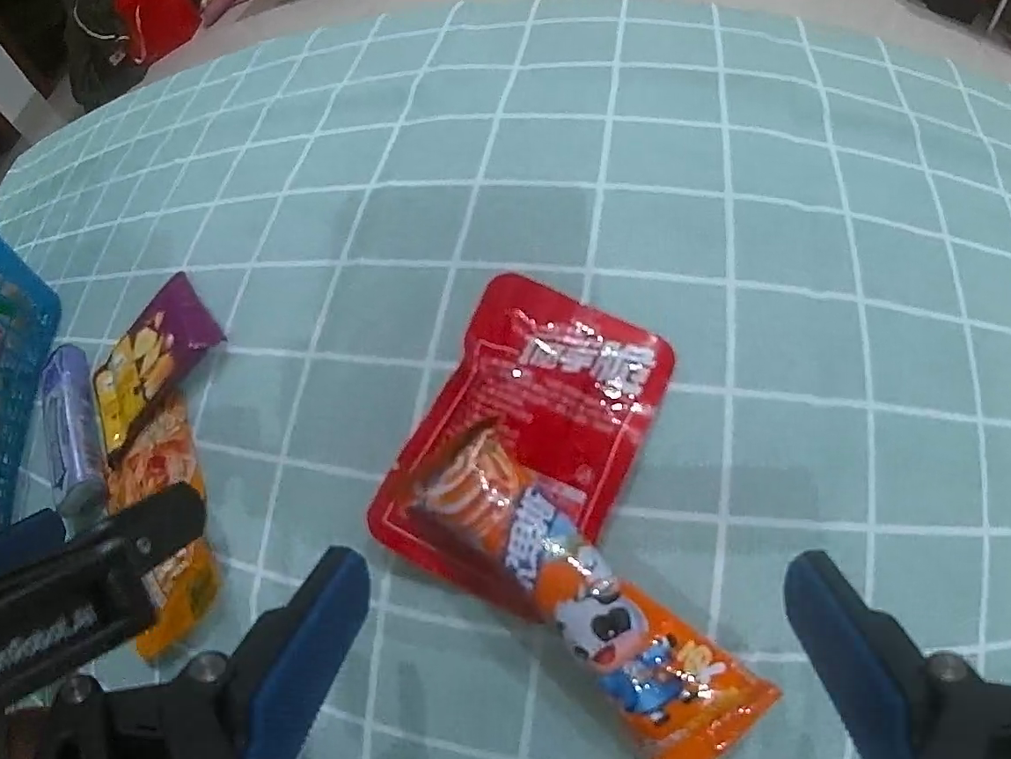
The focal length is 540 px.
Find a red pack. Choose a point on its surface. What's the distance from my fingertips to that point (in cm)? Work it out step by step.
Where the fingertips would meet: at (581, 553), depth ≈ 12.9 cm
Red pack: at (575, 382), depth ≈ 14.4 cm
Ahead = object depth − fingertip depth = 14.4 − 12.9 = 1.5 cm
Right of the fingertips ≈ -0.2 cm
Down from the fingertips ≈ -4.2 cm
Straight-line distance = √(ahead² + right² + down²) = √(1.5² + (-0.2)² + (-4.2)²) = 4.5 cm
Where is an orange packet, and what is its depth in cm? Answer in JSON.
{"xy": [687, 700], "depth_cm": 10.4}
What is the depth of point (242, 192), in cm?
19.5
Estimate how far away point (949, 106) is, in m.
0.180
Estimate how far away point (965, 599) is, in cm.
12.0
